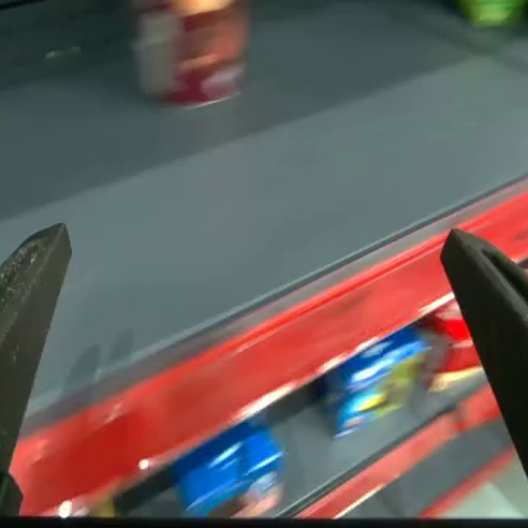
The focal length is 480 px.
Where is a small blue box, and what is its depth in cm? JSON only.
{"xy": [226, 474], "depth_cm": 42.4}
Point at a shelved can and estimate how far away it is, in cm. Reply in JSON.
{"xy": [191, 30], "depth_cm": 28.9}
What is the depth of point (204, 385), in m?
0.200
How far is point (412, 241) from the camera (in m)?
0.234
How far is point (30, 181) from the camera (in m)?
0.276
